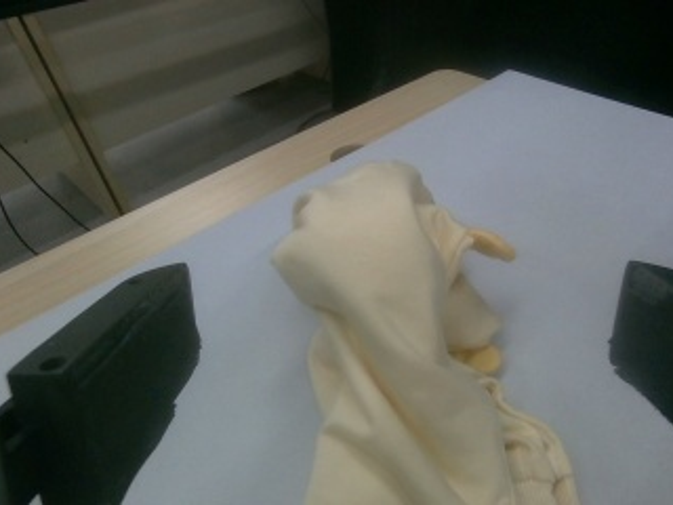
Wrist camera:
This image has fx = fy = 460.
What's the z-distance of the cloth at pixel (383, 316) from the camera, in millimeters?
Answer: 184 mm
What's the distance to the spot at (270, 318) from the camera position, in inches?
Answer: 11.9 in
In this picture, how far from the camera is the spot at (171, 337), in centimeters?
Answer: 8.4 cm
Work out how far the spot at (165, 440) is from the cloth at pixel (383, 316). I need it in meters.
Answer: 0.147 m
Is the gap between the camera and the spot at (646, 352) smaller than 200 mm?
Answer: yep
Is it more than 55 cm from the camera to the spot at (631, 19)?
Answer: yep
